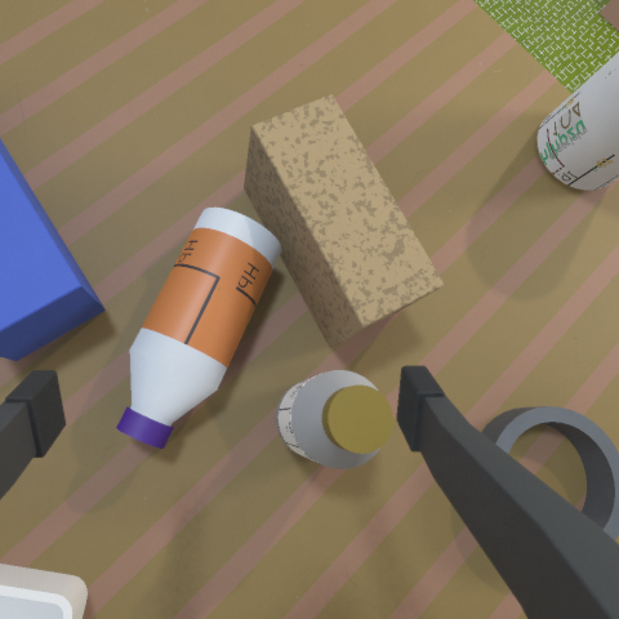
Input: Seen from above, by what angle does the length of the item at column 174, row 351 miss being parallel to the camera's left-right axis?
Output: 67 degrees
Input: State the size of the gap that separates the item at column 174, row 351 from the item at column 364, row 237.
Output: 6 mm
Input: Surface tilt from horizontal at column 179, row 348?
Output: 2 degrees
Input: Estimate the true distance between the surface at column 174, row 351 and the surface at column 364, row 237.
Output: 123 mm
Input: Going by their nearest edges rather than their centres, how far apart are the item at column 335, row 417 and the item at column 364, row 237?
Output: 24 mm
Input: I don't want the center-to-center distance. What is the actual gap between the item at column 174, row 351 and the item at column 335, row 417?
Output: 40 mm
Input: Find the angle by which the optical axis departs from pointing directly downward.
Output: 17 degrees
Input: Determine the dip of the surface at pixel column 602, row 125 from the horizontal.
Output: 90 degrees
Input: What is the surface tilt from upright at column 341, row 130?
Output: 90 degrees
